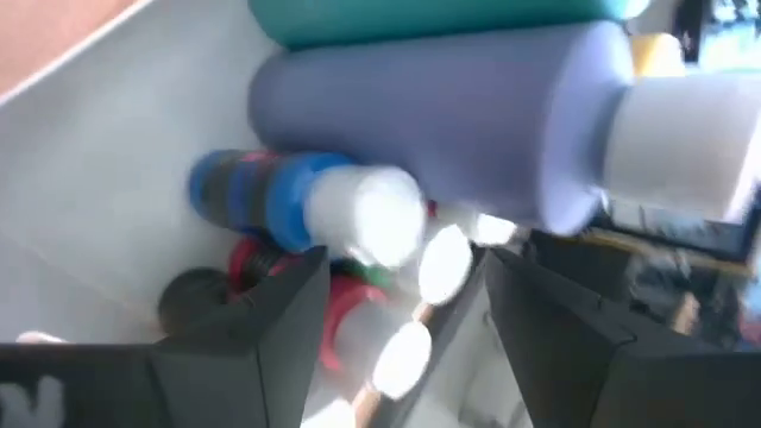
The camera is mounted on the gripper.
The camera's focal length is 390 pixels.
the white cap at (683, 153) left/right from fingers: 0.05 m right
